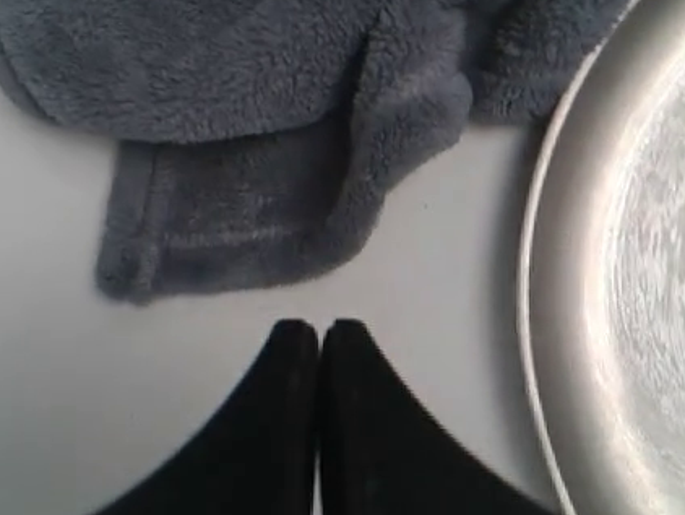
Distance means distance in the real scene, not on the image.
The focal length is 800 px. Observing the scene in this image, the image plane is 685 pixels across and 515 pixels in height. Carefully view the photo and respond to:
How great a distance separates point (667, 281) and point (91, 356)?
0.176 m

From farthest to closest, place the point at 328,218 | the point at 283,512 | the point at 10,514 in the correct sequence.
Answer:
the point at 10,514, the point at 328,218, the point at 283,512

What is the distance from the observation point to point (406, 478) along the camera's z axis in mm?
76

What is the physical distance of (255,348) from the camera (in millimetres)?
251

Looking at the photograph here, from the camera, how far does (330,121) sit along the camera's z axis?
226 mm

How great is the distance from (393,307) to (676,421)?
0.081 metres

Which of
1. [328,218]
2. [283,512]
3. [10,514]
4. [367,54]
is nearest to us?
[283,512]

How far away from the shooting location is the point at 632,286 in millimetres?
226

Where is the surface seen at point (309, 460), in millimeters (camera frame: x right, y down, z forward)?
(-4, 21, 86)

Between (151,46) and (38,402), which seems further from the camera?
(38,402)

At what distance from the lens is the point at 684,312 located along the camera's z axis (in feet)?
0.733

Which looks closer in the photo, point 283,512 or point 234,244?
point 283,512

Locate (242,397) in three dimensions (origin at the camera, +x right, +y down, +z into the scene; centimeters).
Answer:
(-1.1, 1.6, 9.3)

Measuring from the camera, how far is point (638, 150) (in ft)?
0.741

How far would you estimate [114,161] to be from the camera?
0.866 feet

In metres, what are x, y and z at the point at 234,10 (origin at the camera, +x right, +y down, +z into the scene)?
(-0.030, -0.067, 0.214)

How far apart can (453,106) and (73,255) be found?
0.141m

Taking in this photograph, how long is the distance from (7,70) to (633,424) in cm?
20.7

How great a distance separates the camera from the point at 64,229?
0.875 feet

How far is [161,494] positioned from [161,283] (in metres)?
0.188

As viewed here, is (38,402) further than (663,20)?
Yes

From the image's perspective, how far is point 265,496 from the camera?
0.071m

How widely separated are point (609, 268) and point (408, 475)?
0.166 metres
